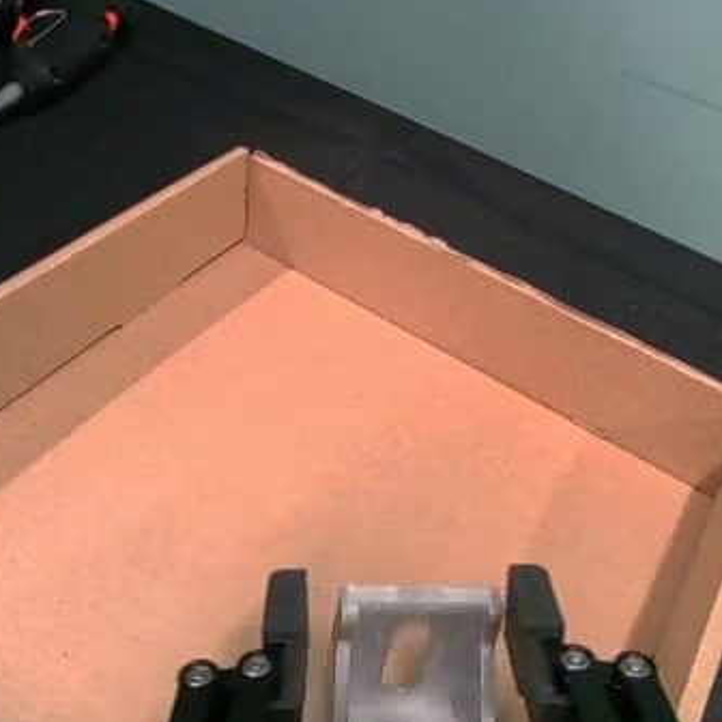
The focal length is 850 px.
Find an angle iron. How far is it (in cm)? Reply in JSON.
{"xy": [411, 695], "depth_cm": 19.4}
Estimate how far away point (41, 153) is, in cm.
35.3
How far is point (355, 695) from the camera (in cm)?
18.9
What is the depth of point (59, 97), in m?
0.387
